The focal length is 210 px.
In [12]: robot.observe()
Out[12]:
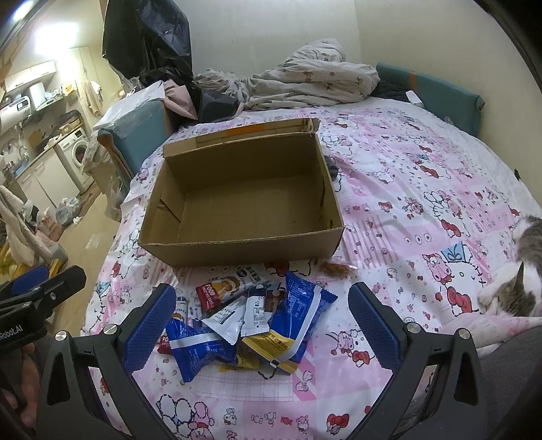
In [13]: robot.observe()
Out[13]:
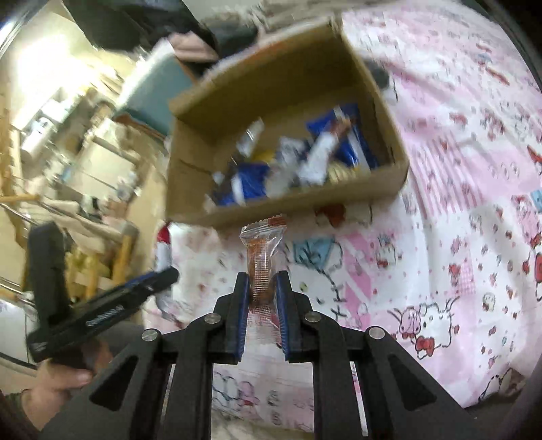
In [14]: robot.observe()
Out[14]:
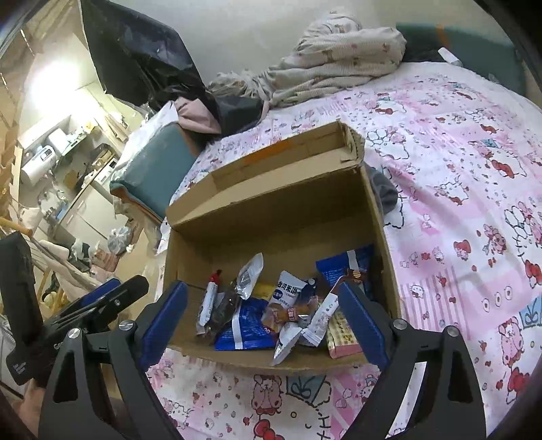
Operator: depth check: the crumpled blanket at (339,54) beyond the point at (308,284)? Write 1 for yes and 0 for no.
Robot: 1
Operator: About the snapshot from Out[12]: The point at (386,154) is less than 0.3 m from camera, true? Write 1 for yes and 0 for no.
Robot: 0
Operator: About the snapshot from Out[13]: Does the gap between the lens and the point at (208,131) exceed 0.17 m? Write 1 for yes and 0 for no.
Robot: 1
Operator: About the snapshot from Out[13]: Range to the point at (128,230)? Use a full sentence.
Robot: The point at (128,230) lies at roughly 1.521 m from the camera.
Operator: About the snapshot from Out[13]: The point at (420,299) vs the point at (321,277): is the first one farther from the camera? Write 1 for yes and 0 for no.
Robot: 0
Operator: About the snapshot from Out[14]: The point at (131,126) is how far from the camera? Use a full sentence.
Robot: The z-distance from the camera to the point at (131,126) is 2.552 m.
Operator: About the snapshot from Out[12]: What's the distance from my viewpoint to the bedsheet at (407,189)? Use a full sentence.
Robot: From the lens, the bedsheet at (407,189) is about 0.362 m away.
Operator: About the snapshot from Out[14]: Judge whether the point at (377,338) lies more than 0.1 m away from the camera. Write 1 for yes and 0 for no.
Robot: 0
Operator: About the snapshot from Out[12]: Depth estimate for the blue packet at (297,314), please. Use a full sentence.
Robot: Seen from the camera, the blue packet at (297,314) lies at a depth of 0.213 m.
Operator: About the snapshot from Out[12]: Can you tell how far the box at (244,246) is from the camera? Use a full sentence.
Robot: The camera sees the box at (244,246) at a depth of 0.262 m.
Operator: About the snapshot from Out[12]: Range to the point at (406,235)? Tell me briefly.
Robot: The point at (406,235) sits 0.292 m from the camera.
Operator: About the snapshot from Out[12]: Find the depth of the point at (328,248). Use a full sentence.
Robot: The camera is separated from the point at (328,248) by 0.285 m.
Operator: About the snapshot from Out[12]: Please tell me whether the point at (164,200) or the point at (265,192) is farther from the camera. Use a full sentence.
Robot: From the camera's viewpoint, the farther of the point at (164,200) and the point at (265,192) is the point at (265,192).
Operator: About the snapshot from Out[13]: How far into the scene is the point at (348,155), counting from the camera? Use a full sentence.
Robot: By my estimate, the point at (348,155) is 0.203 m from the camera.
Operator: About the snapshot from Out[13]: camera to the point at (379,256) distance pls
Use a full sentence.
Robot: Along the camera's viewing axis, the point at (379,256) is 0.190 m out.
